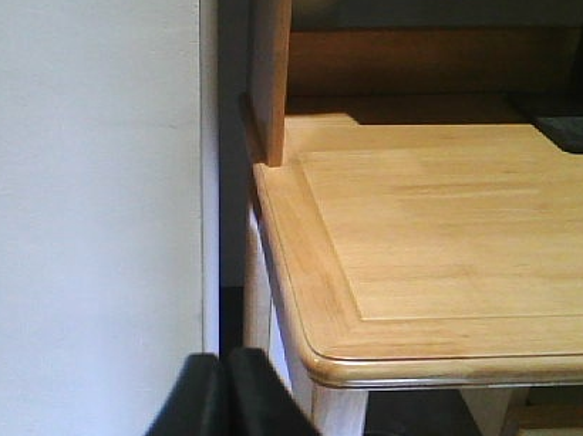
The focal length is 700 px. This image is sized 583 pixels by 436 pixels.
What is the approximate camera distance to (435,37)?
0.887m

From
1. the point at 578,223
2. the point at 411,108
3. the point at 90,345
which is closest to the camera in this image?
the point at 578,223

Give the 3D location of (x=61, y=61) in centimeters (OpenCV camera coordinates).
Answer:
(-20.7, -14.2, 62.2)

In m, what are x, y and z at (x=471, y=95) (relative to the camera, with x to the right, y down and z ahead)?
(0.223, -0.153, 0.915)

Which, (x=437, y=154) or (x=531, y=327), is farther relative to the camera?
(x=437, y=154)

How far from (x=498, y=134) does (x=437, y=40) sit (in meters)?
0.163

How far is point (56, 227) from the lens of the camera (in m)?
0.700

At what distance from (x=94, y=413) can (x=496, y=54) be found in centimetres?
65.7

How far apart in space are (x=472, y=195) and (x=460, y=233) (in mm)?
77

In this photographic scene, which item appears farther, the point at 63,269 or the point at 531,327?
the point at 63,269

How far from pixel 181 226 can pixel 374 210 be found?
0.209 meters

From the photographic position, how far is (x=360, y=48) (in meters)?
0.881

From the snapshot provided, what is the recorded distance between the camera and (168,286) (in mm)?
749

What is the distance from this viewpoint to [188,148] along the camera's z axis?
2.222ft

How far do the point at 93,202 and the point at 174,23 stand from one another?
0.648ft

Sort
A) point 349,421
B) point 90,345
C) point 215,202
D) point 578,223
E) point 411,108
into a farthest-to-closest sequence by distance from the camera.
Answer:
1. point 411,108
2. point 90,345
3. point 215,202
4. point 578,223
5. point 349,421

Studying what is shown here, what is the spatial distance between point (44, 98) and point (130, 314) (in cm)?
25.6

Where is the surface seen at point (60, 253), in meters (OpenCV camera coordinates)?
(-0.240, 0.037, 0.714)

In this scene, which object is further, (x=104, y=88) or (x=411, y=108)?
(x=411, y=108)

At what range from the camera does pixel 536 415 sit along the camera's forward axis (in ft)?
1.623

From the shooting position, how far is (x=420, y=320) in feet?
1.586

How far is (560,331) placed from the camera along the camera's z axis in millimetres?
483

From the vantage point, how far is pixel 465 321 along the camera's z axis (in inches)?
19.09
